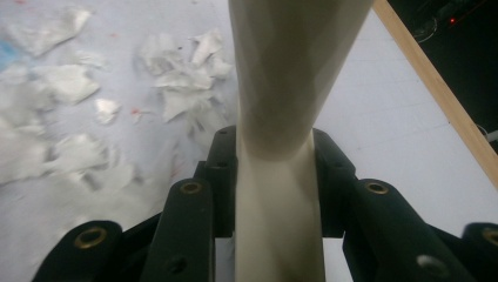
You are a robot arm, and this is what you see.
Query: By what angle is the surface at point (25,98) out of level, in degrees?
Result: 3 deg
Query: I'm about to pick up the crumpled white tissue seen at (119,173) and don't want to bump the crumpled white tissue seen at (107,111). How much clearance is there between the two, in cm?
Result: 1.5 cm
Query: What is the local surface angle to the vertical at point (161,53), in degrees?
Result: 90 deg
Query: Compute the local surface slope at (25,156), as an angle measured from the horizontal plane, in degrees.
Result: 1 deg
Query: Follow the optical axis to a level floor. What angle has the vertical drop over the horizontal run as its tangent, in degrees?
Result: 56 deg
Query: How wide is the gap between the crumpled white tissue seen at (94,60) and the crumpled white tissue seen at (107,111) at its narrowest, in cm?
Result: 2.2 cm
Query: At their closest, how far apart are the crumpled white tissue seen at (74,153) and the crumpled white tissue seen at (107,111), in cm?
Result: 1.1 cm
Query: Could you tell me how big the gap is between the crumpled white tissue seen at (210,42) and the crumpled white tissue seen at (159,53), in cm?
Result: 0.8 cm
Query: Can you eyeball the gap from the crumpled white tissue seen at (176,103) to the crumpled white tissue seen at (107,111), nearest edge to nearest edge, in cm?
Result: 2.5 cm
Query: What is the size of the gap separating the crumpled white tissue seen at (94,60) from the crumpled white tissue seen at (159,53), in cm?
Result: 2.1 cm
